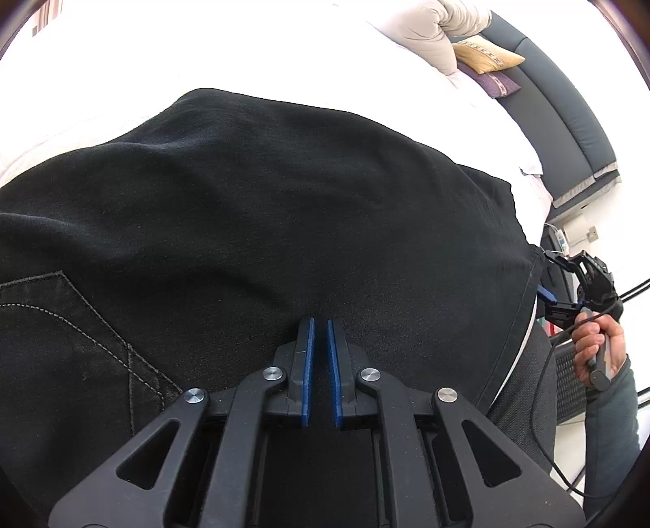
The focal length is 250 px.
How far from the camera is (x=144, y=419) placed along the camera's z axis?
0.073 m

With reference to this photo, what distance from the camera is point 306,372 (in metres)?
0.079

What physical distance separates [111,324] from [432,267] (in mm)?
206

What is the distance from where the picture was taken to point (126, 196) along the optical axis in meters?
0.094

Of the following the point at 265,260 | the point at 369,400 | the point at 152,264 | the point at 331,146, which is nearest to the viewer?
the point at 369,400

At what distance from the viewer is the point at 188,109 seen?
0.126 m

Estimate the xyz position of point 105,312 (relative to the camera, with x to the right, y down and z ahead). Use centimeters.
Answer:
(-9.2, 2.2, 7.9)

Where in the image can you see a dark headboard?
(560, 122)

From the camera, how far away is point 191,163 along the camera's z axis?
0.112 meters

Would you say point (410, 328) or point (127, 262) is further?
point (410, 328)

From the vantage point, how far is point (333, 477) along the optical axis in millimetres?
96

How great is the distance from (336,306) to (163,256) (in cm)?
9.0

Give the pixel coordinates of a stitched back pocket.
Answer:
(61, 324)

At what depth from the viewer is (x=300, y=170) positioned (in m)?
0.148

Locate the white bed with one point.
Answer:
[284, 61]

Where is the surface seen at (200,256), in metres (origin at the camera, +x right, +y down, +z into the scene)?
(-0.053, -0.002, 0.106)

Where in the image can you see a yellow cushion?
[488,57]

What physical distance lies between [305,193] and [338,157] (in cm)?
4.8

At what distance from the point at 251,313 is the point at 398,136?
201mm

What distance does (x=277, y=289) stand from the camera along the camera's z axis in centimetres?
12.0

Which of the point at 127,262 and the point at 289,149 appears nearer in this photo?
the point at 127,262
